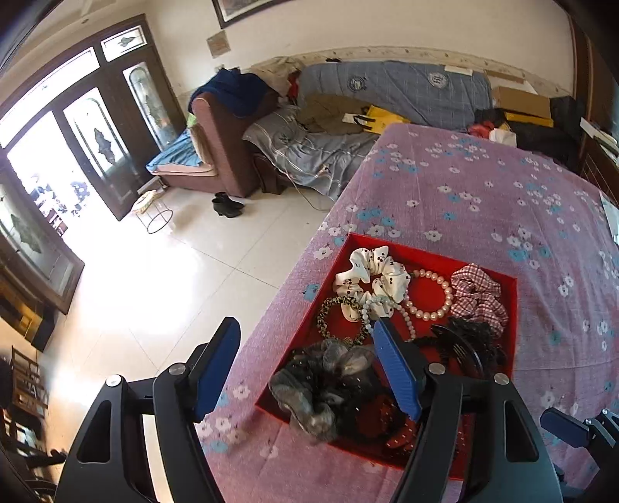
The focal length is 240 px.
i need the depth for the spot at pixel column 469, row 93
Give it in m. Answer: 0.95 metres
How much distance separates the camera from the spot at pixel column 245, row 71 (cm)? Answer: 134 centimetres
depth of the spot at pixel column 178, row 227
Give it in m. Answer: 1.90 metres
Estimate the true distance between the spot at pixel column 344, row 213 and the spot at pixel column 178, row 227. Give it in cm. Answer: 196 centimetres
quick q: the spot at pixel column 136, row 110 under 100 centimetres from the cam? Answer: no
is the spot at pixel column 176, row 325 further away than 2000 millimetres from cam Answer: no
